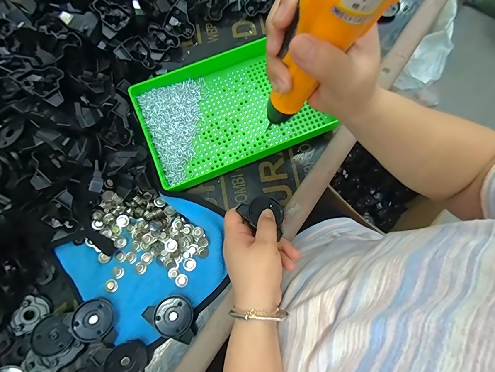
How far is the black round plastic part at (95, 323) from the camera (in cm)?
31.1
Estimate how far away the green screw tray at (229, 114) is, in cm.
36.9
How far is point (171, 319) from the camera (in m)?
0.308
